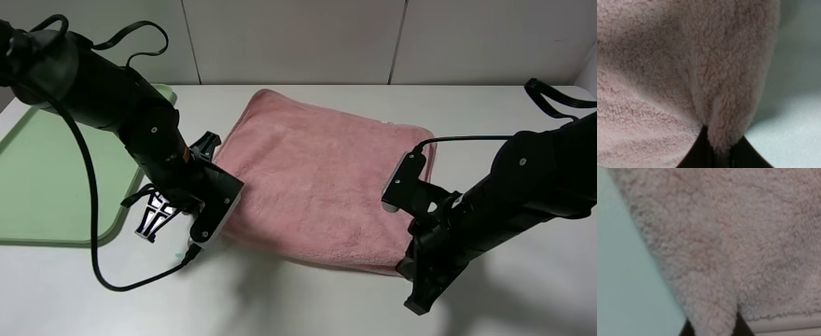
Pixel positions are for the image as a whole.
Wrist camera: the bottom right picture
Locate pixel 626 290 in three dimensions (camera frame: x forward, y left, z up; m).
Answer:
(0.127, 0.032, -0.015)

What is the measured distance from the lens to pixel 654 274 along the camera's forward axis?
12.7cm

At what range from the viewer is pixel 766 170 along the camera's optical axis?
112mm

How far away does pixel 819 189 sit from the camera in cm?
11.3

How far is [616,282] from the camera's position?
0.127 m

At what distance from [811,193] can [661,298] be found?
0.067 m

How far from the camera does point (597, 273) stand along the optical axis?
0.126m

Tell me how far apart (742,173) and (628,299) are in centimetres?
6.4

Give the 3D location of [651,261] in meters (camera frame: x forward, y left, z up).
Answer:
(0.125, 0.022, -0.004)

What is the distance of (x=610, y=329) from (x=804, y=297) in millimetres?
75

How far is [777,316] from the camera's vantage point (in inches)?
4.87

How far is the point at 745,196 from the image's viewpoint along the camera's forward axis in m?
0.114

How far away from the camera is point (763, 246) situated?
0.382 feet

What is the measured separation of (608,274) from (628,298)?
0.012 meters

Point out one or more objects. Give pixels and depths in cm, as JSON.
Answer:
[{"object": "towel", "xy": [786, 212], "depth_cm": 11.4}]
